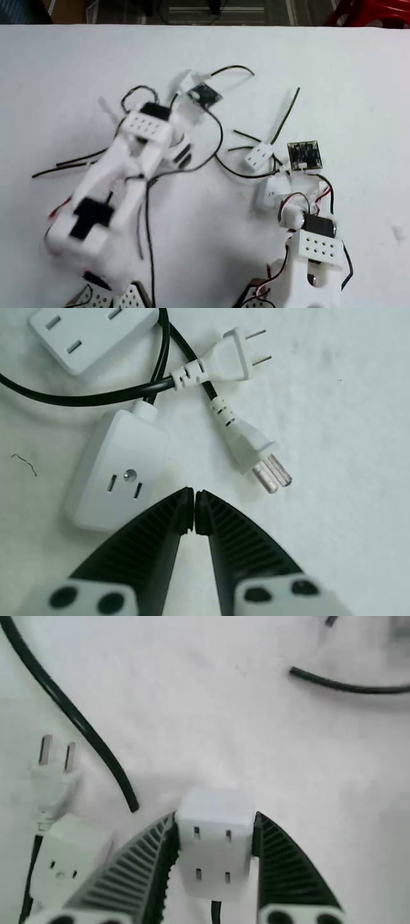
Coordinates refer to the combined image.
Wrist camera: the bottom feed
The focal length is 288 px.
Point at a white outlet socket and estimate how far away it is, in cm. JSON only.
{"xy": [214, 857], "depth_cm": 12.0}
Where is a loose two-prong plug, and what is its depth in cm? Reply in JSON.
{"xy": [53, 771], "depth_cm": 15.9}
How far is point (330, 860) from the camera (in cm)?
16.2
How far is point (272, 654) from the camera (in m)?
0.14
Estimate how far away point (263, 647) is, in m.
0.13
